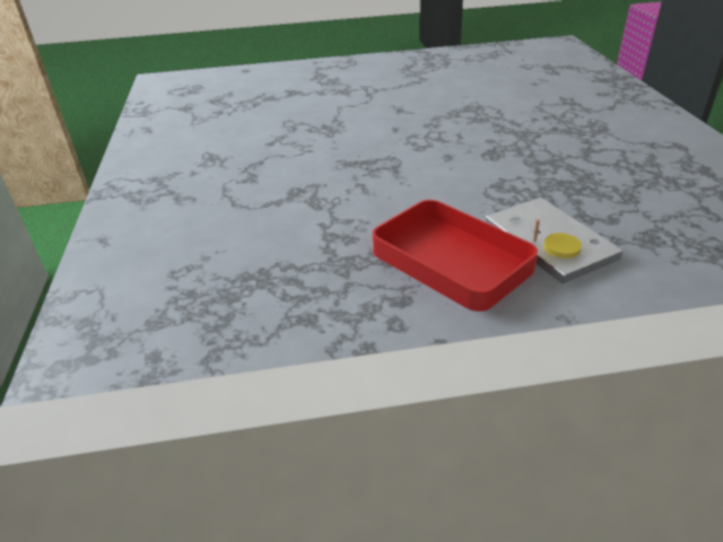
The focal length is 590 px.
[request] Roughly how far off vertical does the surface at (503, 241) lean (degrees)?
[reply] 0
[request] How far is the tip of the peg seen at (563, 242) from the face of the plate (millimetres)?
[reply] 8
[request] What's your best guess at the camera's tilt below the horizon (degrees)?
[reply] 38
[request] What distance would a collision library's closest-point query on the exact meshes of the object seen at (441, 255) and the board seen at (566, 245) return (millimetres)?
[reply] 5
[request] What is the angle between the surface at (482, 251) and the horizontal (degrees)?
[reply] 0
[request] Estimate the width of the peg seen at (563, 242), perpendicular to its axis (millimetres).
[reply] 48
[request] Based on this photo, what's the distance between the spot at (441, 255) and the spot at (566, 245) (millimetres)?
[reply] 164
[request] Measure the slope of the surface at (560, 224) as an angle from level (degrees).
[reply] 0
